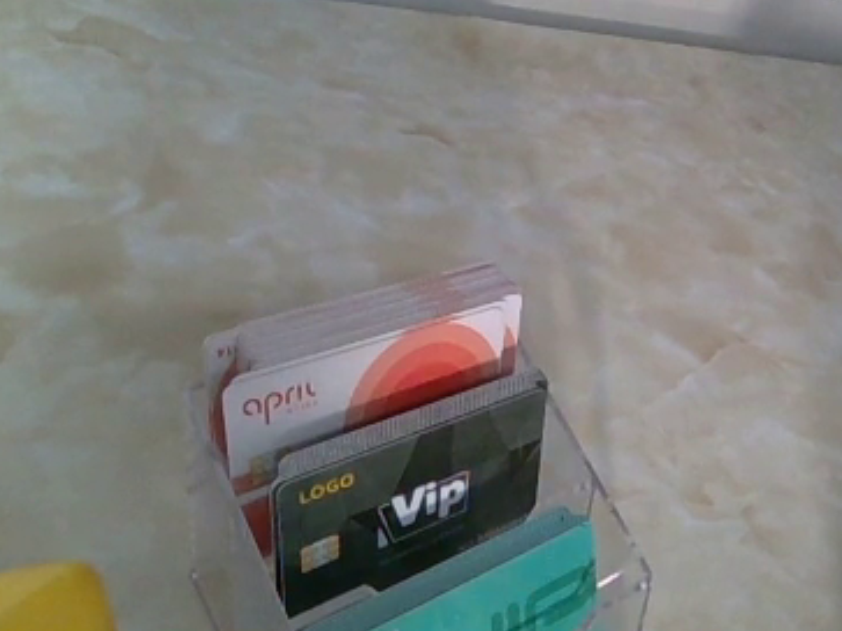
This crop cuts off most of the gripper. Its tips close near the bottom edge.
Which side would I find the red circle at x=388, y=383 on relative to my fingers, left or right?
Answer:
left
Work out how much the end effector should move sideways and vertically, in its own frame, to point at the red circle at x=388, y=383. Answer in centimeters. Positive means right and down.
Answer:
-4.9, 6.5
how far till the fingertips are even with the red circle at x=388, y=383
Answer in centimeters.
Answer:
14.7
